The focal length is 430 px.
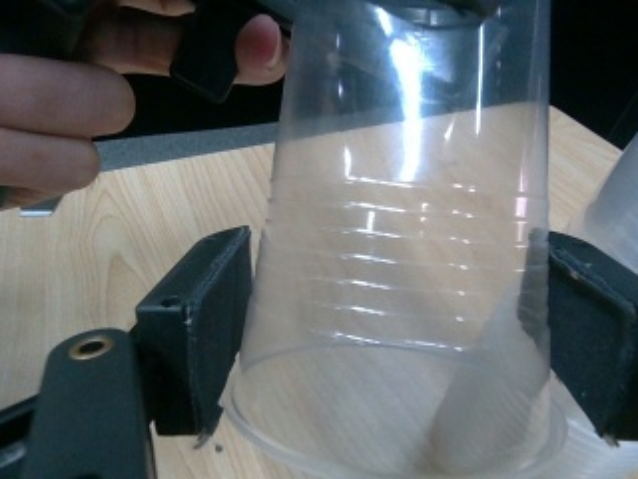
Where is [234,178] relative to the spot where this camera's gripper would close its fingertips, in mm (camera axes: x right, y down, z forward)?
(-83, -56, 244)

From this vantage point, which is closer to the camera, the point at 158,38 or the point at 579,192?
the point at 158,38

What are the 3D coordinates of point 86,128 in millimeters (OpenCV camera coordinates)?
(-63, -30, 120)

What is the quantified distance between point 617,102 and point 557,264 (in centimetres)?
127.6

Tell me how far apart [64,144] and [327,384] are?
0.326 feet

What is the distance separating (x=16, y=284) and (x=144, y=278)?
7.3 cm

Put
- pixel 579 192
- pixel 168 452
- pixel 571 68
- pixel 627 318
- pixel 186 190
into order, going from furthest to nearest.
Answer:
pixel 571 68 → pixel 579 192 → pixel 186 190 → pixel 168 452 → pixel 627 318

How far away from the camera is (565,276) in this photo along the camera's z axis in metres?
0.077

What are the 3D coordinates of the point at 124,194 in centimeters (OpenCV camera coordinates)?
(-14.6, -3.4, 33.4)

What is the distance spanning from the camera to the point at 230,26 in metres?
0.139

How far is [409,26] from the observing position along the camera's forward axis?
0.077 metres

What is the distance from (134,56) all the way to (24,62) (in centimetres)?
3.9

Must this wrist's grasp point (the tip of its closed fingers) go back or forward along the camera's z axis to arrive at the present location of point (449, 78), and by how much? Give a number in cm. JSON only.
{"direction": "back", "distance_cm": 3.3}

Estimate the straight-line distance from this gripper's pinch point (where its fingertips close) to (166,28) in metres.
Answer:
0.102

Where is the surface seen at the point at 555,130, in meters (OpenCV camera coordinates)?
(0.256, -0.118, 0.453)

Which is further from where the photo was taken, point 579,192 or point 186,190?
point 579,192

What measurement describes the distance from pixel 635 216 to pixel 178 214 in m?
0.284

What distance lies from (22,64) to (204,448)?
17.3cm

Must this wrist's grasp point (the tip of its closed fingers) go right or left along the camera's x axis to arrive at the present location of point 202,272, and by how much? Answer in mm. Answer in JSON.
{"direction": "left", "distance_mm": 36}

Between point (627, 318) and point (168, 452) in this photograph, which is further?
point (168, 452)

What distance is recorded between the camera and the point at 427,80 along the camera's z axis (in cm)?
7.9

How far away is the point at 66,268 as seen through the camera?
0.920ft

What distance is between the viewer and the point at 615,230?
10.9 centimetres

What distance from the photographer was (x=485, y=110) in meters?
0.079

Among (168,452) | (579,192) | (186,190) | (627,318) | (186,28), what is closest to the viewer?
(627,318)

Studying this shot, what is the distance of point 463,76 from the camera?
3.08 inches

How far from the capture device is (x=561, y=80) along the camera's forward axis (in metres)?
1.191
